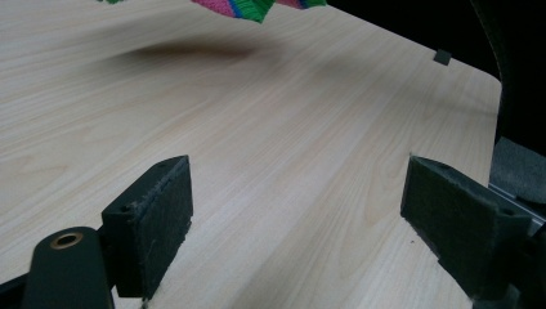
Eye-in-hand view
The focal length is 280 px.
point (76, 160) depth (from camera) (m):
0.177
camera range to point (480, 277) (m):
0.066
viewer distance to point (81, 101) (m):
0.213
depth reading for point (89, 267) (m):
0.053
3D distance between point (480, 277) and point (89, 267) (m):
0.086
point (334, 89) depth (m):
0.289
